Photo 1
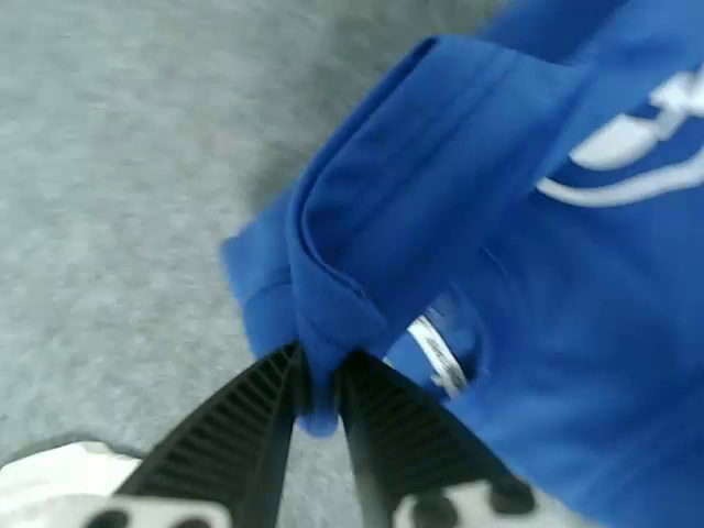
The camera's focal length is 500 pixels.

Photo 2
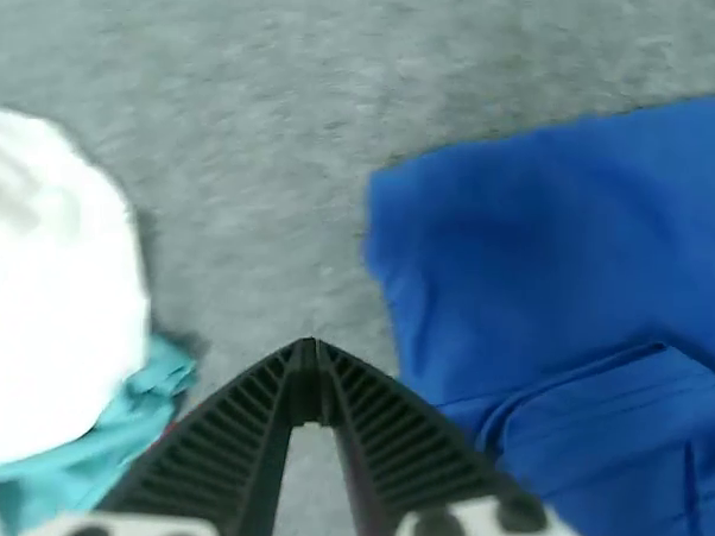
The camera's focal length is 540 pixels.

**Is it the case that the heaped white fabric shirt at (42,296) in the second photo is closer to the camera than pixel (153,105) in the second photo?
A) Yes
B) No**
A)

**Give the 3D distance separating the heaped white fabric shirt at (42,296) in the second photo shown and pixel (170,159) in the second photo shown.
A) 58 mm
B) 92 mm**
B)

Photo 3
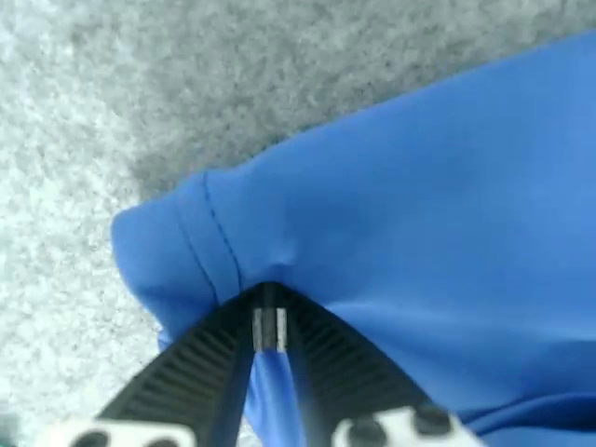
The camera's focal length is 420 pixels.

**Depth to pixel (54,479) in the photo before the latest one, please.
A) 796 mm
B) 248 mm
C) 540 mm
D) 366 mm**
B)

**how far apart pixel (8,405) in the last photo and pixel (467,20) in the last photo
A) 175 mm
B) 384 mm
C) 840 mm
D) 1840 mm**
A)

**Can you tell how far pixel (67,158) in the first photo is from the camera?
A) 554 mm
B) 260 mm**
B)

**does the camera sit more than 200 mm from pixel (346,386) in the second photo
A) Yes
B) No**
B)

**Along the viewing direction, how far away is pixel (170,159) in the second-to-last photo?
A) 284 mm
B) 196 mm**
A)

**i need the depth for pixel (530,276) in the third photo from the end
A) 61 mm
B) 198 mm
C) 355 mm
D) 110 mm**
B)

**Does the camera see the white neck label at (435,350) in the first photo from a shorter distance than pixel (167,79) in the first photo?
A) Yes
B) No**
A)

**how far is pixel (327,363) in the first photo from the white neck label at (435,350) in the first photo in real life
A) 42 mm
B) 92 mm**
B)

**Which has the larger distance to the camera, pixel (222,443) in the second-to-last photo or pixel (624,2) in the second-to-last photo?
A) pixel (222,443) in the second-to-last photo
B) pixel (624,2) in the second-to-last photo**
B)

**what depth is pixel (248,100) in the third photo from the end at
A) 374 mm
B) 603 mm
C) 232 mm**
C)

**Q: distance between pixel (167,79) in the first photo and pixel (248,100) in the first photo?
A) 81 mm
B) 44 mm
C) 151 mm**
B)

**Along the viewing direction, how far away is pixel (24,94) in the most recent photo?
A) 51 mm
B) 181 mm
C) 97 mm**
C)

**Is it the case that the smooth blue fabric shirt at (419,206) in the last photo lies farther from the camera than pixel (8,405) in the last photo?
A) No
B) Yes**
A)

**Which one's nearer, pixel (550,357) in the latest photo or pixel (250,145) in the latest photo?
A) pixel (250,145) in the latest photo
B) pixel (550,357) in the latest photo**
A)

